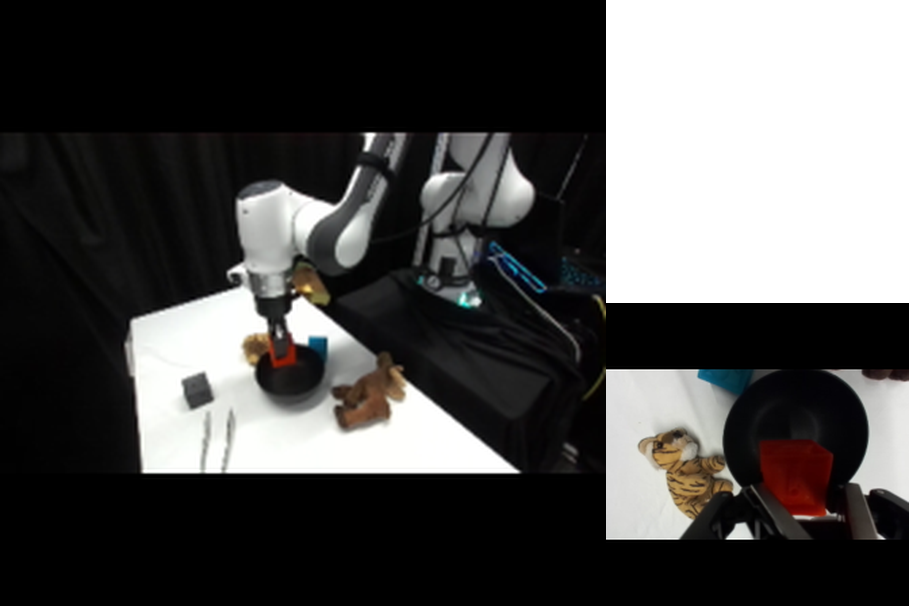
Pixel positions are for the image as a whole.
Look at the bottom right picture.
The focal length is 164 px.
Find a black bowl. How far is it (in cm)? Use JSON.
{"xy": [795, 411], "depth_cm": 24.5}
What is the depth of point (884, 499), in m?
0.099
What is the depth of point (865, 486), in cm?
27.9
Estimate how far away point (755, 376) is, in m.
0.233
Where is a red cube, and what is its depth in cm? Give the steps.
Position in the image: (795, 474)
Opposite edges: (763, 478), (828, 478)
Span in the image = 828 - 763 = 65 px
Real span ≈ 5.0 cm
Distance from the camera = focal length × real span / span in the image = 164 × 5.0 / 65 = 12.6 cm
